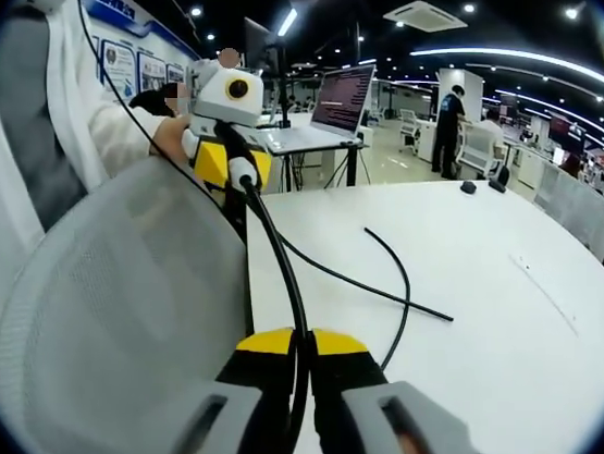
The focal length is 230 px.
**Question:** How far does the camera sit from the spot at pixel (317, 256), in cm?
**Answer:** The camera is 42.4 cm from the spot at pixel (317, 256).

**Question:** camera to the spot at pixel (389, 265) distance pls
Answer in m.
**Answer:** 0.395 m or so.

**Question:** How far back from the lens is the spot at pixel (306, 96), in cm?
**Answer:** The depth is 454.5 cm.

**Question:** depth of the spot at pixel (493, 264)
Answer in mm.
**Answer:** I'd say 368 mm.

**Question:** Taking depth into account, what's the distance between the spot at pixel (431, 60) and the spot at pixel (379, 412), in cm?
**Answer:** Roughly 654.0 cm in a straight line.

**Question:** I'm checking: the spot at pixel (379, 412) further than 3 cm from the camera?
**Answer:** Yes

